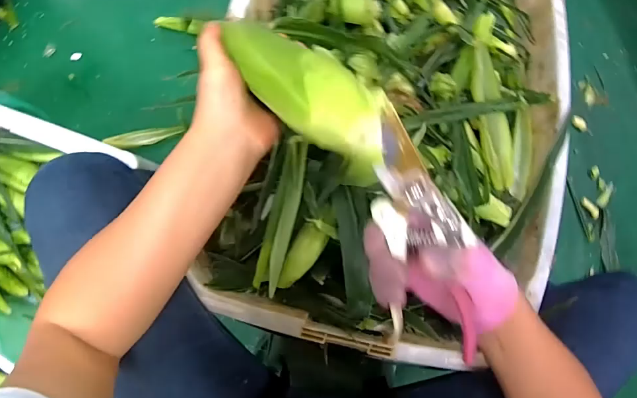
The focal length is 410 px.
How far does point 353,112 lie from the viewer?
10.20 inches

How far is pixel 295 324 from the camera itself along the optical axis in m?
0.466

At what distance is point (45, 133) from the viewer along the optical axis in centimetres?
54.7

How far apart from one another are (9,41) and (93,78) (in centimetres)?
36.7

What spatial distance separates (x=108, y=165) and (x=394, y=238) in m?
0.281

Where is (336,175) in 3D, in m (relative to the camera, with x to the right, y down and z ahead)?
(0.022, -0.029, 0.504)

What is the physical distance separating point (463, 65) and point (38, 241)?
0.576 metres

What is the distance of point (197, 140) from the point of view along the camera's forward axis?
0.996ft

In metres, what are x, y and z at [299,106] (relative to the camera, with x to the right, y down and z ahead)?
(-0.012, -0.062, 0.271)

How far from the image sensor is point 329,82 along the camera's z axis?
0.262m

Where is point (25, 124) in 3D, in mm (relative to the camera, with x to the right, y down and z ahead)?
(-489, -122, 544)

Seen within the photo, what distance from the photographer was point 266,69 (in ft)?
0.968

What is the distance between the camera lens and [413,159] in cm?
28.2

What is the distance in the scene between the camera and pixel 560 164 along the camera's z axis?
1.533 feet

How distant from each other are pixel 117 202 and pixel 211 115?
4.98 inches

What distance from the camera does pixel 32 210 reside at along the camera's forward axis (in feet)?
1.033

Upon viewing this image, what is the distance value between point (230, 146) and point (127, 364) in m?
0.247
